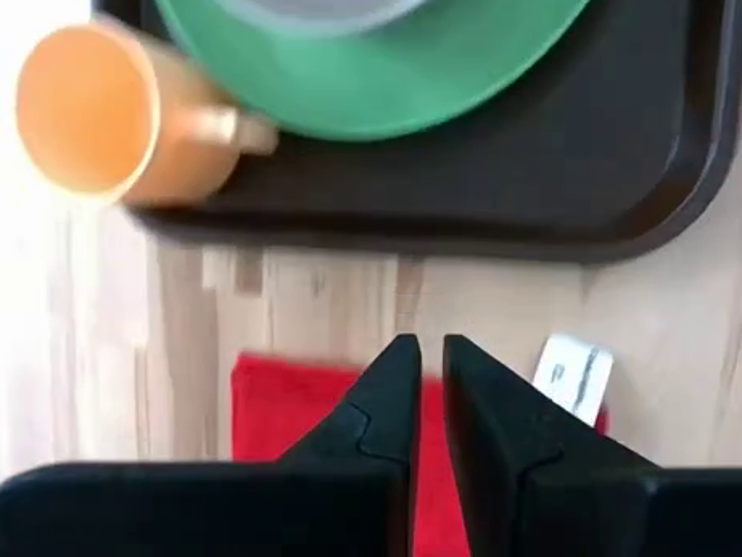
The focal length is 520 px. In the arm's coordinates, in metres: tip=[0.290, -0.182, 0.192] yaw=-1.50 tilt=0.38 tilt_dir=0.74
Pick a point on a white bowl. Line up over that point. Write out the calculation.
White bowl: at (300, 7)
Spot straight below the gripper: (489, 289)
Offset right in the picture ≈ -0.076 m
Offset up in the picture ≈ 0.128 m
Picture right, in the arm's axes = (cos(yaw), sin(yaw)) = (cos(-1.50), sin(-1.50)) = (0.071, -0.997)
Picture up, in the arm's axes = (-sin(yaw), cos(yaw)) = (0.997, 0.071)
Move = offset right × picture right + offset up × picture up = -0.076 × (0.071, -0.997) + 0.128 × (0.997, 0.071) = (0.122, 0.085) m
Goal = tip + move = (0.290, -0.182) + (0.122, 0.085) = (0.412, -0.097) m
Length of the move = √(0.122² + 0.085²) = 0.149 m
Lined up to begin with (within 0.02 m)? 0.149 ≥ 0.02, so no
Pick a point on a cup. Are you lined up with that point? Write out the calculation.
Cup: at (100, 76)
Spot straight below the gripper: (489, 289)
Offset right in the picture ≈ -0.195 m
Offset up in the picture ≈ 0.113 m
Picture right, in the arm's axes = (cos(yaw), sin(yaw)) = (cos(-1.50), sin(-1.50)) = (0.071, -0.997)
Picture up, in the arm's axes = (-sin(yaw), cos(yaw)) = (0.997, 0.071)
Move = offset right × picture right + offset up × picture up = -0.195 × (0.071, -0.997) + 0.113 × (0.997, 0.071) = (0.099, 0.202) m
Goal = tip + move = (0.290, -0.182) + (0.099, 0.202) = (0.389, 0.020) m
Length of the move = √(0.099² + 0.202²) = 0.225 m
Lined up (within 0.02 m)? 0.225 ≥ 0.02, so no
